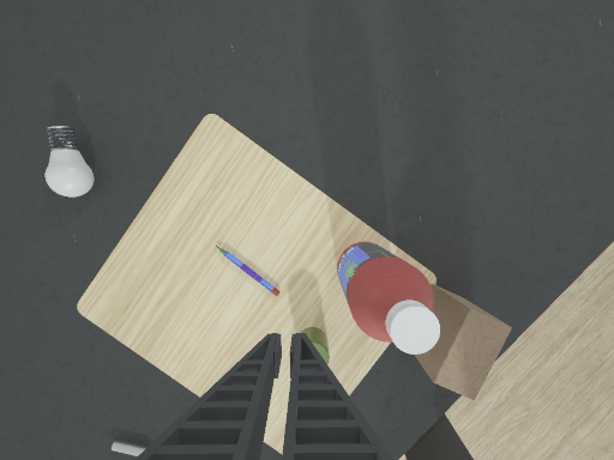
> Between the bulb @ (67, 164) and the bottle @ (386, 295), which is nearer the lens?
the bottle
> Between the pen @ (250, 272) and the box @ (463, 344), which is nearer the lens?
the box
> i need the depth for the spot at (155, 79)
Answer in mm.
374 millimeters
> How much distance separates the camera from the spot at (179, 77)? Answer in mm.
374 millimeters
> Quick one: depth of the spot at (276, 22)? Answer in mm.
367 millimeters
